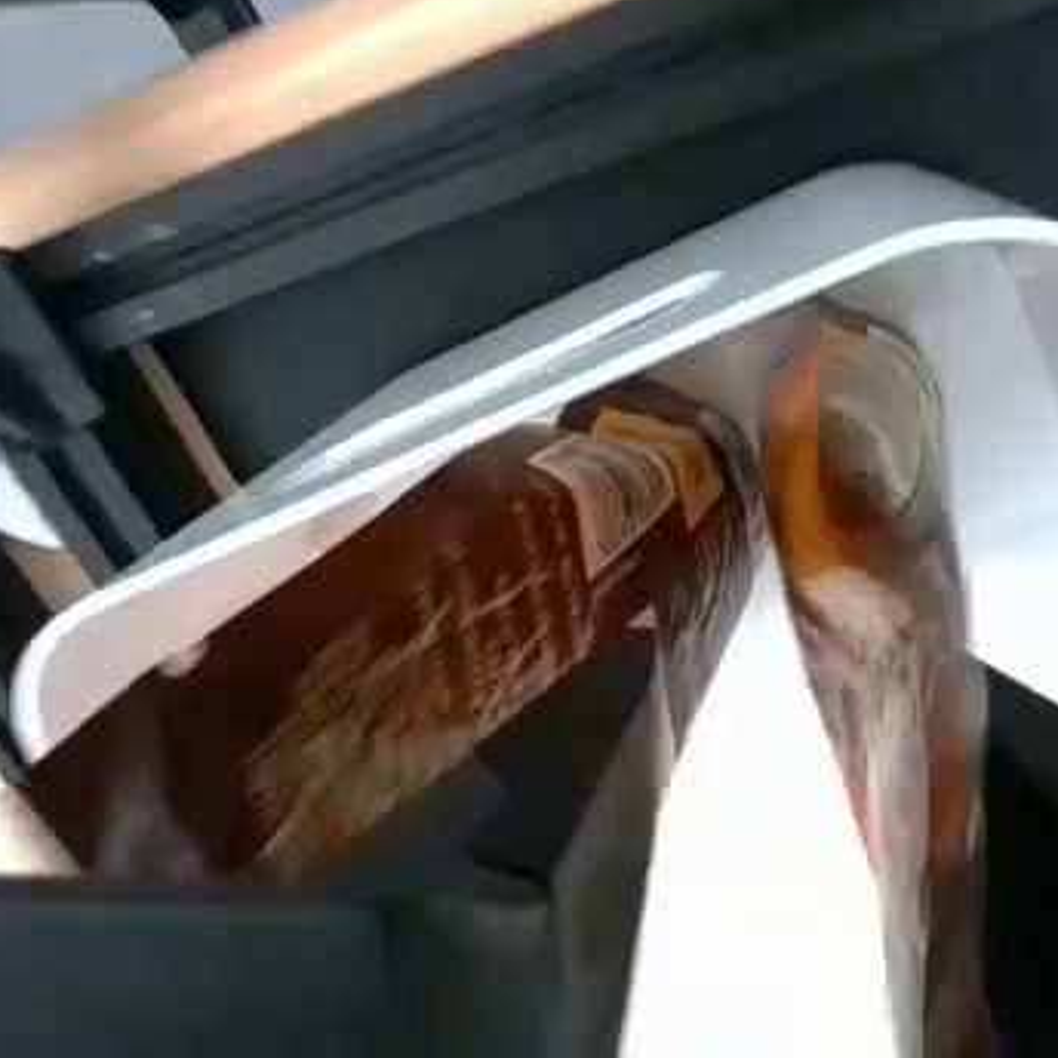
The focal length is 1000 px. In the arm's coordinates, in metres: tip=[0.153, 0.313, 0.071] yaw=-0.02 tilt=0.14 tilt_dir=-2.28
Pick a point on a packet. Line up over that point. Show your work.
Packet: at (878, 721)
Going straight down, the gripper lands at: (774, 466)
Gap right in the image ≈ 0.010 m
Gap up in the image ≈ 0.009 m (measured in the arm's xy plane; from this camera angle, the point appears below the landing spot)
Image right, in the arm's axes = (cos(yaw), sin(yaw)) = (cos(-0.02), sin(-0.02)) = (1.000, -0.020)
Image up, in the arm's axes = (-sin(yaw), cos(yaw)) = (0.020, 1.000)
Move = gap right × image right + gap up × image up = 0.010 × (1.000, -0.020) + 0.009 × (0.020, 1.000) = (0.010, 0.009) m
New position = tip + move = (0.153, 0.313) + (0.010, 0.009) = (0.163, 0.322) m
Distance to move = √(0.010² + 0.009²) = 0.013 m
Lined up before the move (within 0.02 m)? 0.013 < 0.02, so yes
